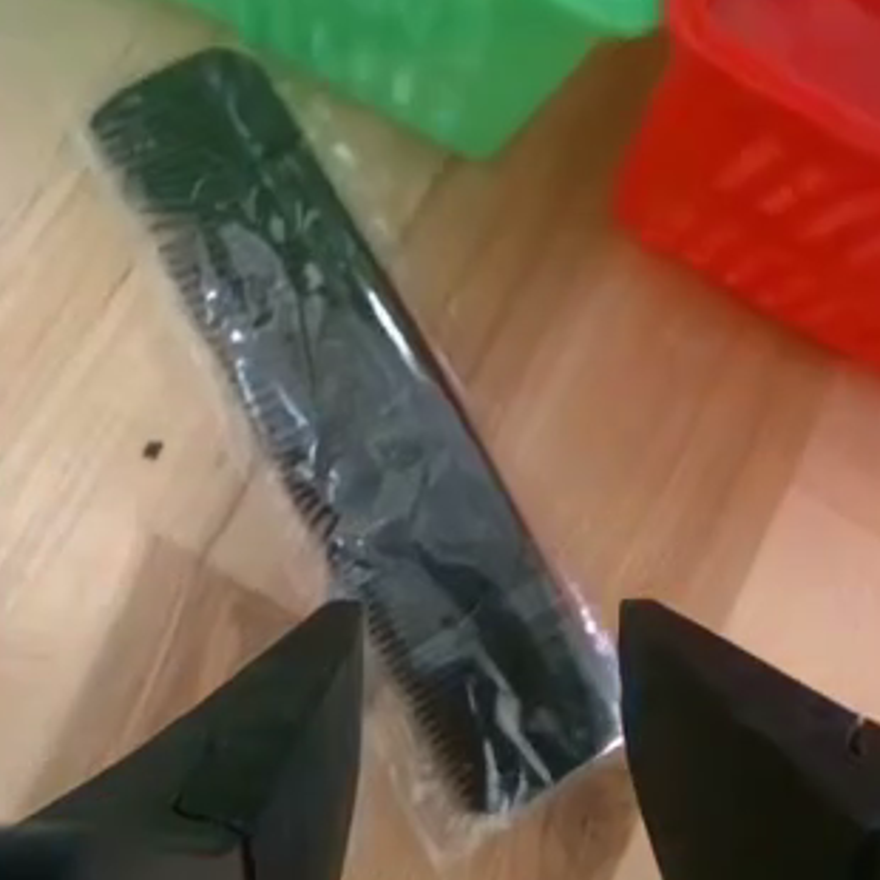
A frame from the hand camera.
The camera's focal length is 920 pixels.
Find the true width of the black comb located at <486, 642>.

3.0 centimetres

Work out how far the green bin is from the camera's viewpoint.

12.0 centimetres

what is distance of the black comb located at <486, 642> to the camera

13.7 centimetres

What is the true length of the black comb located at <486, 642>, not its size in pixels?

12.7 centimetres

